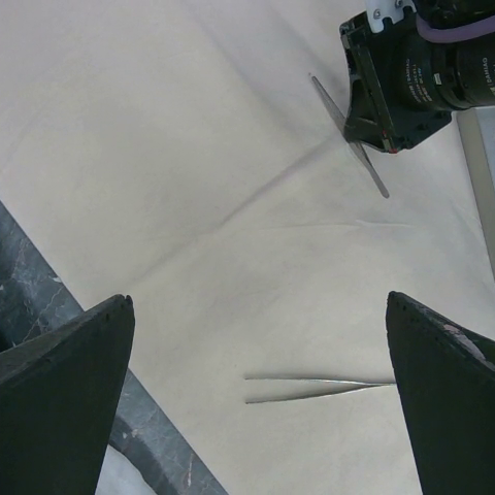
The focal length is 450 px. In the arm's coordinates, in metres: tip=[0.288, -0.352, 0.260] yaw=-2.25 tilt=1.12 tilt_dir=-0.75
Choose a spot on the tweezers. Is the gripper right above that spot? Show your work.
Tweezers: at (355, 386)
Spot straight below the gripper: (223, 334)
Error right in the image ≈ 0.116 m
Error up in the image ≈ -0.045 m
Image right, in the arm's axes = (cos(yaw), sin(yaw)) = (cos(-2.25), sin(-2.25)) = (-0.628, -0.778)
Image up, in the arm's axes = (-sin(yaw), cos(yaw)) = (0.778, -0.628)
Move = error right × image right + error up × image up = 0.116 × (-0.628, -0.778) + (-0.045) × (0.778, -0.628) = (-0.108, -0.062) m
New position = tip + move = (0.288, -0.352) + (-0.108, -0.062) = (0.180, -0.414) m
Distance to move = √((-0.108)² + (-0.062)²) = 0.125 m
Lined up (within 0.02 m)? 0.125 ≥ 0.02, so no
